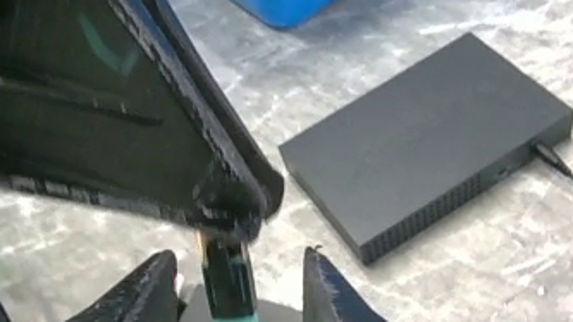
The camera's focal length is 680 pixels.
Input: Which image direction, left or right, takes a centred tool toward the switch?
Output: right
Input: Which has fewer pixel columns between it and the image's right edge: the switch or the plug?
Output: the switch
Input: In the OpenGL convention, where the camera looks down the negative z axis, which object has the more negative z value, the switch or the plug?
Output: the switch
